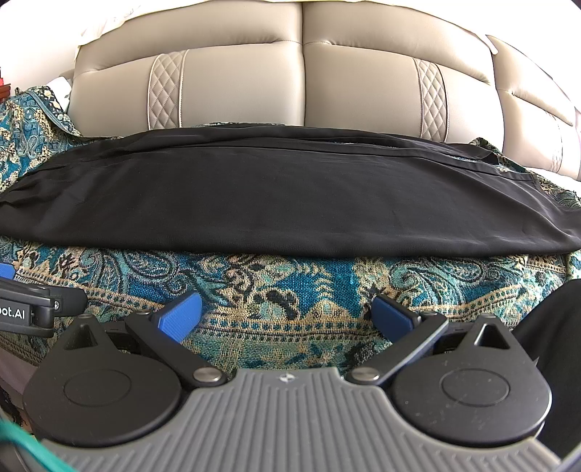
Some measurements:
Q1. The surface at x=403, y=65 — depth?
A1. 56.0 cm

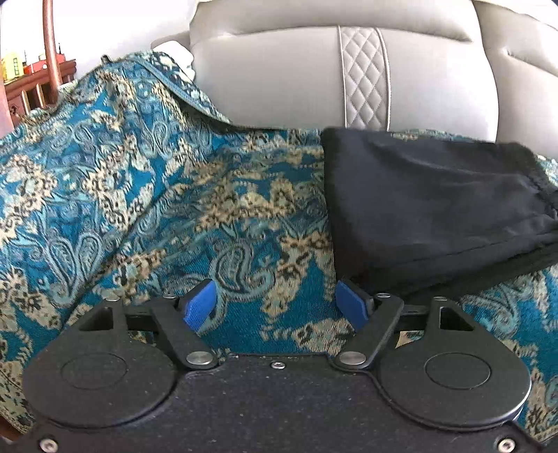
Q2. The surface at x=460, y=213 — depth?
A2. 18.5 cm

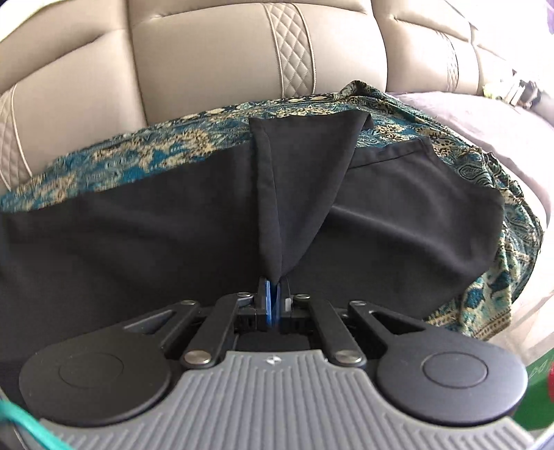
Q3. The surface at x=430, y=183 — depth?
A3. 26.6 cm

